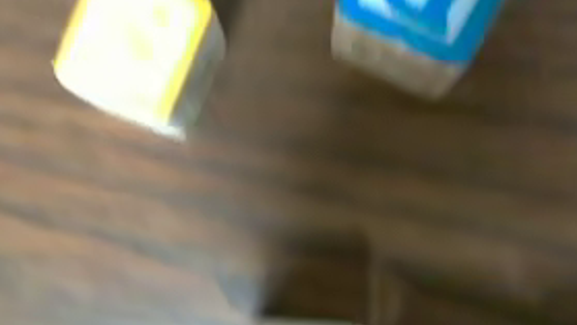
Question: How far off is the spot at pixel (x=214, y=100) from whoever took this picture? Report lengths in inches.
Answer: 7.3 inches

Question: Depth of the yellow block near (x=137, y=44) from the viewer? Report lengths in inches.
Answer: 6.1 inches

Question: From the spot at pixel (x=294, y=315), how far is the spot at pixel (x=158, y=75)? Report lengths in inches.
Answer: 2.8 inches

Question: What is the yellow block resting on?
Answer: The yellow block is on a brown, wood-grained surface.

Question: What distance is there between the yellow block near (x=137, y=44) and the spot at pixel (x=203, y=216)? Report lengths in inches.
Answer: 2.0 inches

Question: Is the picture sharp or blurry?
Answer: The picture is blurry.

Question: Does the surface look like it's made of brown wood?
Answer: Yes, it does.

